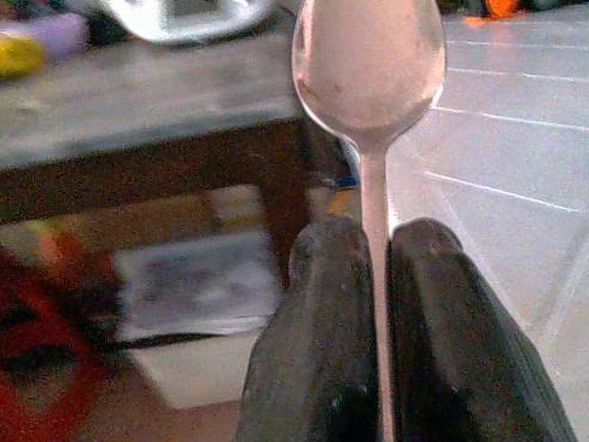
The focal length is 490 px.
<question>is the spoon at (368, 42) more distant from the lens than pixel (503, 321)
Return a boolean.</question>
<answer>true</answer>
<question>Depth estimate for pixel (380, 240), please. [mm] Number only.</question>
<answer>108</answer>
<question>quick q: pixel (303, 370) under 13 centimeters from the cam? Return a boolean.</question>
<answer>true</answer>
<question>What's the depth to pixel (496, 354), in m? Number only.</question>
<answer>0.061</answer>
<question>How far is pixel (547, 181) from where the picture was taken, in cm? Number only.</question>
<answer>26.6</answer>
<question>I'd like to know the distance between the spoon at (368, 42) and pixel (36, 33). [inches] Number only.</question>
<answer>38.1</answer>
